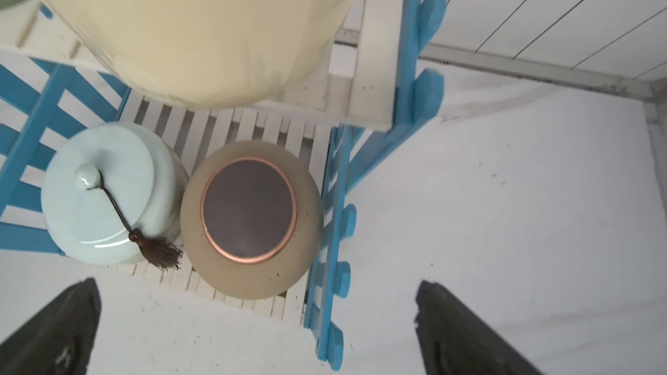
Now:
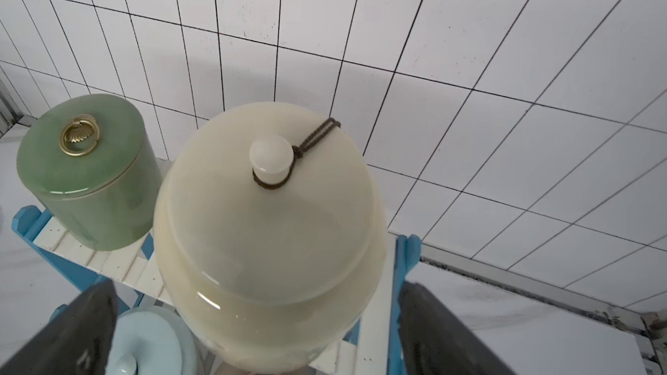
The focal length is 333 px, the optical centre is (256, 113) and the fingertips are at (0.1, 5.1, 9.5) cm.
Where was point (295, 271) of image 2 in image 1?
out of view
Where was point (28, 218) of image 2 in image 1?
out of view
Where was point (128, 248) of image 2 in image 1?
[20, 8]
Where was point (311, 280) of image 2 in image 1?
out of view
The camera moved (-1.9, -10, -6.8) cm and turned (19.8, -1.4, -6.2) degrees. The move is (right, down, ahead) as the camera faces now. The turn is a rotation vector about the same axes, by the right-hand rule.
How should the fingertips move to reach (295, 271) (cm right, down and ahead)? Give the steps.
In image 1: out of view, so can't triangulate
Depth by eye ≈ 13.8 cm
Right of the camera ≈ 1.6 cm
Down from the camera ≈ 6.1 cm
Offset = (right, down, depth) - fingertips = (1.6, 6.1, 13.8) - (0.1, 5.1, 9.5) = (1.5, 1.0, 4.3) cm
If I closed now, would that point be between the fingertips? no
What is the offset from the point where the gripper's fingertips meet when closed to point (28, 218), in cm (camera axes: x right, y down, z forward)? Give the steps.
In image 1: out of view, so can't triangulate
Depth by eye ≈ 26.5 cm
Right of the camera ≈ -18.2 cm
Down from the camera ≈ 7.8 cm
Offset = (right, down, depth) - fingertips = (-18.2, 7.8, 26.5) - (0.1, 5.1, 9.5) = (-18.3, 2.7, 17.0) cm
If I closed now, would that point be between the fingertips? no
